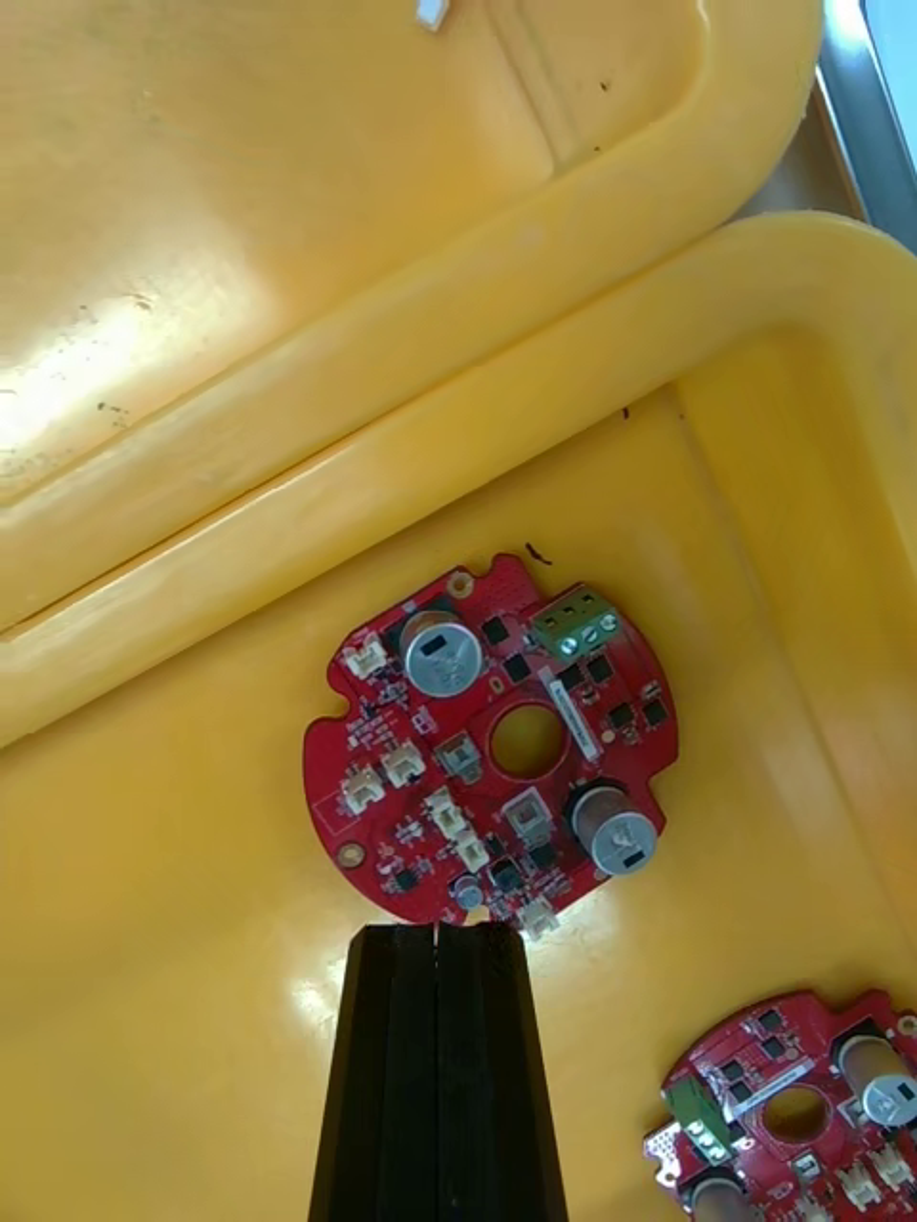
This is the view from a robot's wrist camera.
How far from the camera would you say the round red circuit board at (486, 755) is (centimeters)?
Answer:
17.8 centimeters.
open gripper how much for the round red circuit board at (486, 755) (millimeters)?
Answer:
92 millimeters.
